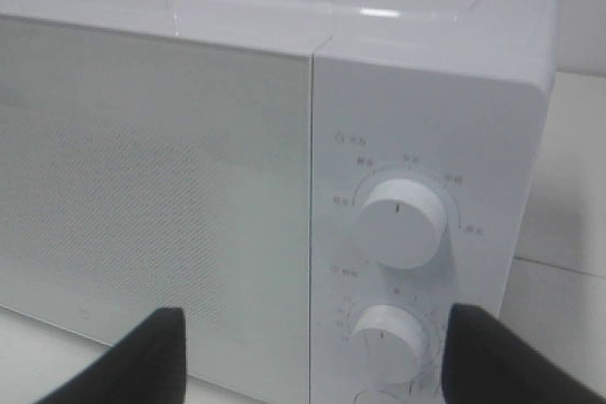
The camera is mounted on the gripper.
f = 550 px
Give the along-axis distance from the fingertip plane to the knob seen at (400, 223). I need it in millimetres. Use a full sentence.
The approach depth from the fingertips to the knob seen at (400, 223) is about 113 mm.

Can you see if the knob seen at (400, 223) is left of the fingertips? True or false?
false

